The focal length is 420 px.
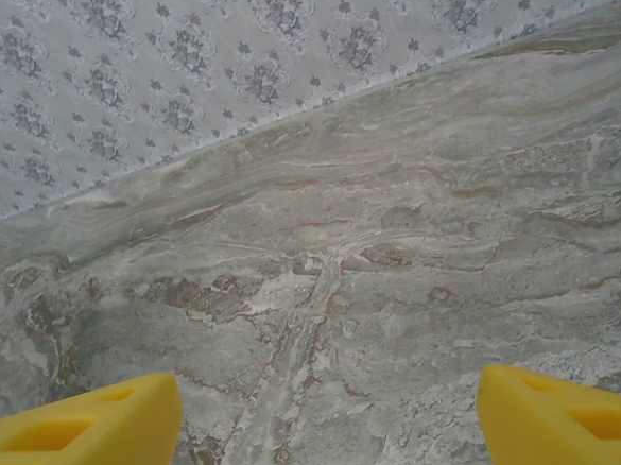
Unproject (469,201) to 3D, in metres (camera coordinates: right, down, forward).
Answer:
(0.118, -0.023, 0.304)

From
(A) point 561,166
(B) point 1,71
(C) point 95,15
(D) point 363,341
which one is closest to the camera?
(D) point 363,341

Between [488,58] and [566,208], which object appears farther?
[488,58]

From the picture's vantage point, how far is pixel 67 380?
1.139 feet

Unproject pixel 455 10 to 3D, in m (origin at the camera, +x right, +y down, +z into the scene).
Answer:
(0.151, -0.231, 0.422)

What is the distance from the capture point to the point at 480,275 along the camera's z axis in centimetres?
26.2

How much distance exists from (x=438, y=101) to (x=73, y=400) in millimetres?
390

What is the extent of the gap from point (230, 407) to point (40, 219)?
444 millimetres

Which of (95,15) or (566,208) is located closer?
(566,208)

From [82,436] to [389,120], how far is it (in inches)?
15.14

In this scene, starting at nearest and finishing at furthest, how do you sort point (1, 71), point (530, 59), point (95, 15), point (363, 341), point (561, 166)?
1. point (363, 341)
2. point (561, 166)
3. point (530, 59)
4. point (95, 15)
5. point (1, 71)

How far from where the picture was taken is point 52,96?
49.6 cm

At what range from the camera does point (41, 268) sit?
480mm

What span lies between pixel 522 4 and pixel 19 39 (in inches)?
20.95

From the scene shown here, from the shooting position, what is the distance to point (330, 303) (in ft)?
0.966

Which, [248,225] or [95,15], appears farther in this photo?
[95,15]

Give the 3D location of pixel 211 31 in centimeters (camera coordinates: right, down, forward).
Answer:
(-10.4, -21.3, 44.0)

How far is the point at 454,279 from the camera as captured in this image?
0.268 meters

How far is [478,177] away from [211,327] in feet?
0.774

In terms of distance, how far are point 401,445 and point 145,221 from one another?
354 mm

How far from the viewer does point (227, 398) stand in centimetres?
27.7

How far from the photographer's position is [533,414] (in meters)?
0.070

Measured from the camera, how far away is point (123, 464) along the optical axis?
72 millimetres
